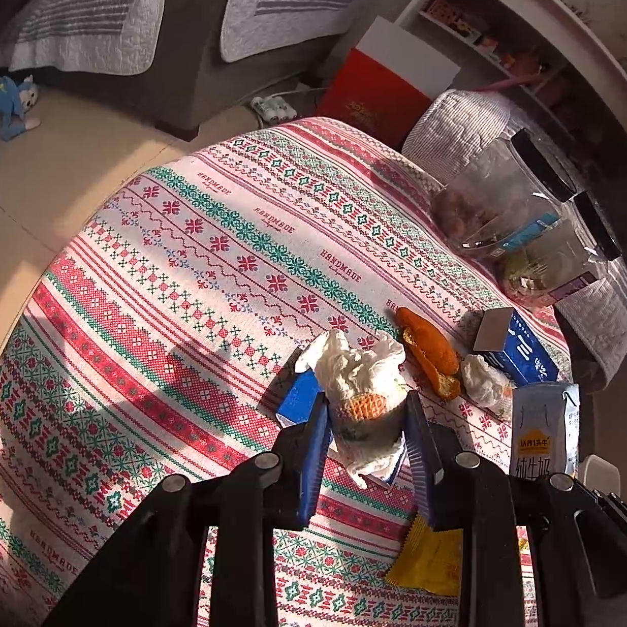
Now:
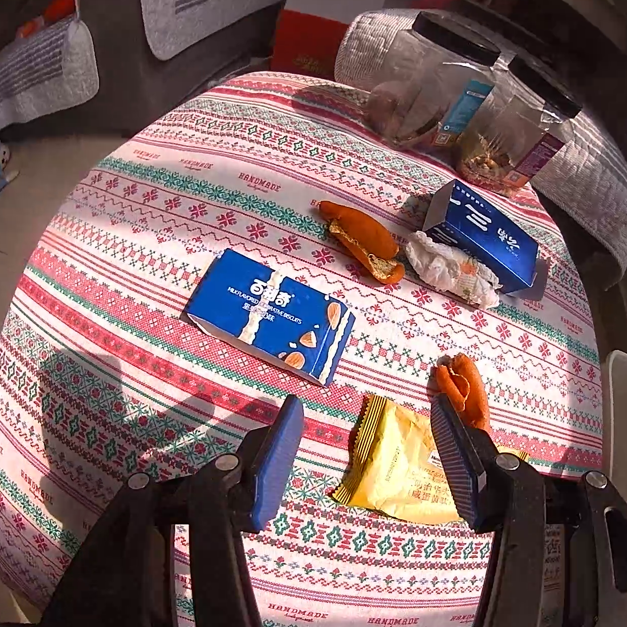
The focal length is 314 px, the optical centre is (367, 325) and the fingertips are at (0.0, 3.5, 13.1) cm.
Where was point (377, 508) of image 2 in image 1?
[420, 587]
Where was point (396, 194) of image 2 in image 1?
[457, 307]
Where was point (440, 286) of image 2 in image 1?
[482, 403]
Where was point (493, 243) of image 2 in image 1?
[530, 371]
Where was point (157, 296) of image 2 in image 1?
[229, 377]
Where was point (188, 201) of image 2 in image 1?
[265, 267]
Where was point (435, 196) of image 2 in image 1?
[487, 315]
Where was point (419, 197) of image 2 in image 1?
[474, 313]
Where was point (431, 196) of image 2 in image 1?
[483, 313]
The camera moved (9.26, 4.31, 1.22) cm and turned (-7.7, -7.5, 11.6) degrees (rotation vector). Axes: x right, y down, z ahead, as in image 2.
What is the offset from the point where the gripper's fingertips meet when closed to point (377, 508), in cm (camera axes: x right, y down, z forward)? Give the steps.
In image 1: (420, 587)
Lens distortion: too large to triangulate
Estimated depth: about 17.3 cm
Right of the camera: about 0.6 cm
Down from the camera: about 11.5 cm
Offset = (right, down, depth) - fingertips = (0.6, 11.5, 17.3) - (0.0, 3.5, 13.1) = (0.6, 8.0, 4.2) cm
Between the fingers? no
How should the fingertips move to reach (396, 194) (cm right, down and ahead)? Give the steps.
In image 1: (457, 307)
Lens distortion: small
With the camera's turn undone = (457, 307) rotated by (7.7, 7.5, -11.6) degrees = (495, 239)
Shift in x = 495 - 396 = 99 px
Pixels from centre = 495 - 367 = 128 px
Depth = (focal length * move right - pixels from centre * move ahead) / shift = (314 * 9.26 - 128 * 1.22) / 99 = (2907.64 - 156.16) / 99 = 2751.48 / 99 = 27.8 cm
Right of the camera: about 2.8 cm
Down from the camera: about -12.4 cm
Offset = (right, down, depth) - fingertips = (2.8, -12.4, 27.8) - (0.0, 3.5, 13.1) = (2.8, -15.9, 14.7) cm
Between the fingers? no
